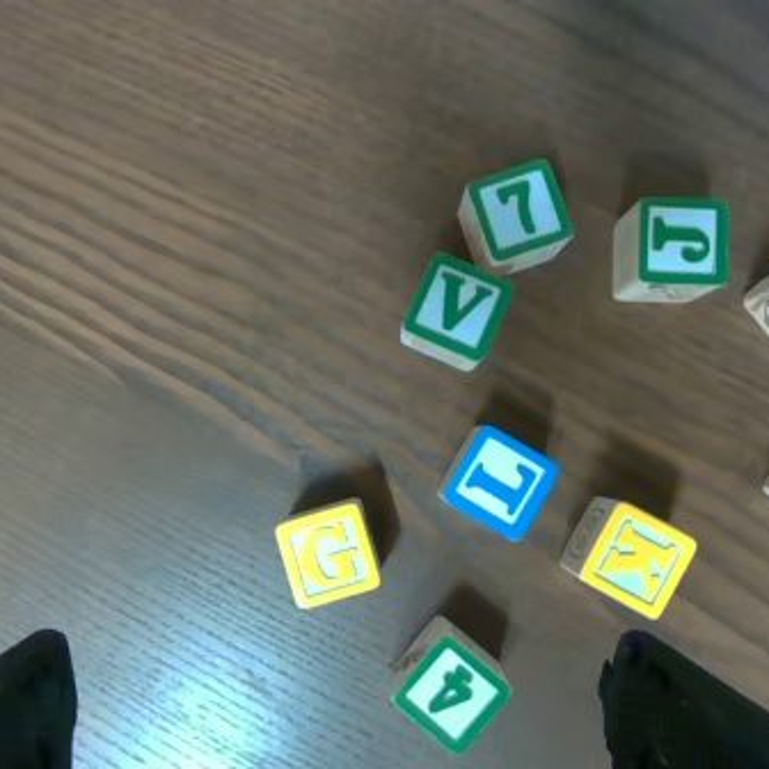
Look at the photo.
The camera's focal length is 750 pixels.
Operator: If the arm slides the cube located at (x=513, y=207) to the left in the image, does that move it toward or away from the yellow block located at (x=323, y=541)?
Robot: toward
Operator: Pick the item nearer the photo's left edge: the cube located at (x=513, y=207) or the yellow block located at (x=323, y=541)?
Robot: the yellow block
